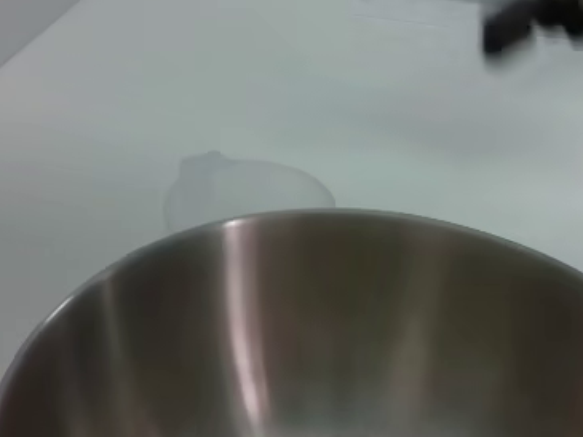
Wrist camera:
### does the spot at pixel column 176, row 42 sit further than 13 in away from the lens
yes

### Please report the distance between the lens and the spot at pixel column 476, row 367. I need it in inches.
The spot at pixel column 476, row 367 sits about 14.7 in away.

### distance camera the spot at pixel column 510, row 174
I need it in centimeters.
Depth: 56.3 cm.

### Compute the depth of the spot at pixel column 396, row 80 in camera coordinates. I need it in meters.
0.651 m.

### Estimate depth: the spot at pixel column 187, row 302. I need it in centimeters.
Approximately 35.9 cm.

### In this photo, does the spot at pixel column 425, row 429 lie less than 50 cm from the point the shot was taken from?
yes

